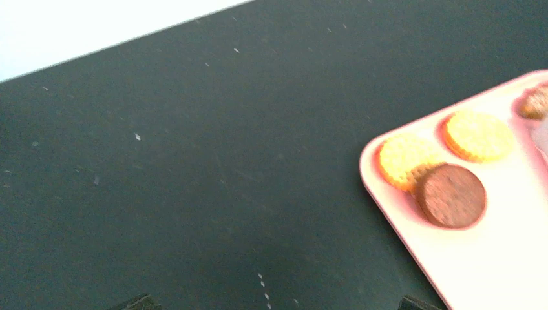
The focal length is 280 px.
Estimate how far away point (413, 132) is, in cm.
23.9
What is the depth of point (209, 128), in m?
0.274
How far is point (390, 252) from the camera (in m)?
0.192
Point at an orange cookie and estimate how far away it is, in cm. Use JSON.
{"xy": [410, 154], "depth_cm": 21.7}
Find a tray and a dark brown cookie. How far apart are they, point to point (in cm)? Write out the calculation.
Tray: at (482, 261), depth: about 17.9 cm
Dark brown cookie: at (450, 193), depth: about 18.4 cm
Difference in the image plane: about 4.7 cm
Depth difference = 18.4 - 17.9 = 0.5 cm
Total distance = sqrt(difference in the image plane^2 + depth difference^2) = sqrt(4.7^2 + 0.5^2) = 4.7 cm
